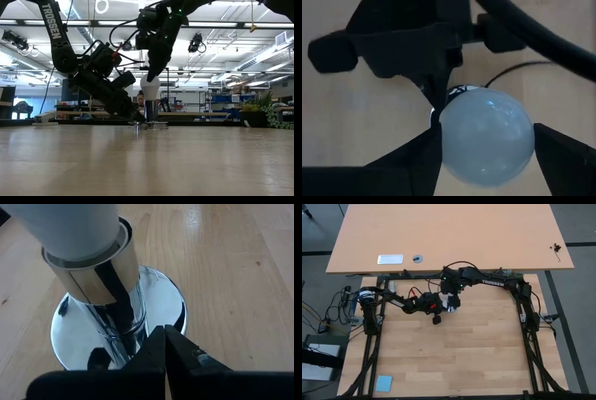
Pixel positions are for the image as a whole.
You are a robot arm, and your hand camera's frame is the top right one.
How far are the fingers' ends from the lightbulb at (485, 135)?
1.3 centimeters
